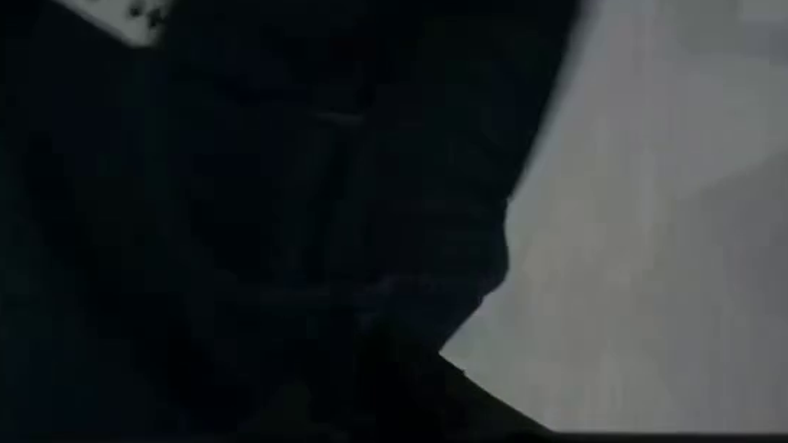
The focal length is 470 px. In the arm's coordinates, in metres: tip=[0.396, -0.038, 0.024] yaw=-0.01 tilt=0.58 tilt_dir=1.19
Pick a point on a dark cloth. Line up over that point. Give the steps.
Dark cloth: at (230, 209)
Spot straight below the gripper: (348, 339)
Offset right in the picture ~ -0.034 m
Offset up in the picture ~ 0.037 m
Picture right, in the arm's axes = (cos(yaw), sin(yaw)) = (cos(-0.01), sin(-0.01)) = (1.000, -0.010)
Picture up, in the arm's axes = (-sin(yaw), cos(yaw)) = (0.010, 1.000)
Move = offset right * picture right + offset up * picture up = -0.034 * (1.000, -0.010) + 0.037 * (0.010, 1.000) = (-0.034, 0.037) m
Target = tip + move = (0.396, -0.038) + (-0.034, 0.037) = (0.362, -0.001) m
Length of the move = sqrt((-0.034)**2 + 0.037**2) = 0.050 m
Lined up already (within 0.02 m)? 0.050 >= 0.02, so no
